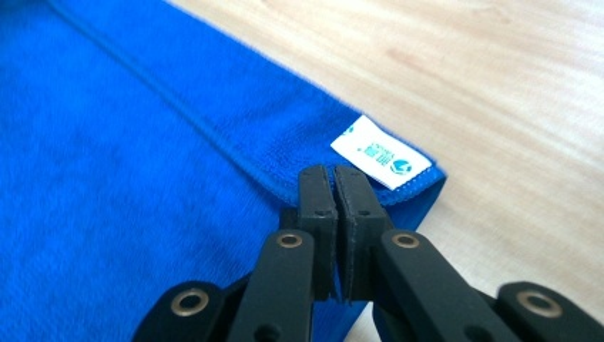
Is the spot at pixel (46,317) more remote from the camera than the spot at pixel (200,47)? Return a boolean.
false
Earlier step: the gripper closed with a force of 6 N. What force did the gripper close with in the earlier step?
The gripper closed with a force of 6 N.
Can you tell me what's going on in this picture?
A black two-fingered gripper is positioned at the edge of a blue cloth with a white tag, lying on a light wood-grain surface.
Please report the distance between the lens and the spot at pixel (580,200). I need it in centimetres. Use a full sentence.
The camera sees the spot at pixel (580,200) at a depth of 13.3 centimetres.
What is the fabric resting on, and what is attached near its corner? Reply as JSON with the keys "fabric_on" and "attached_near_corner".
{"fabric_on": "light wood-grain surface", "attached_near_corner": "white tag"}
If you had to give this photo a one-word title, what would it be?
Towel
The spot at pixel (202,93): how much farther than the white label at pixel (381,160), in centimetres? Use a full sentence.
The spot at pixel (202,93) sits deeper in the scene than the white label at pixel (381,160), by 3.9 centimetres.
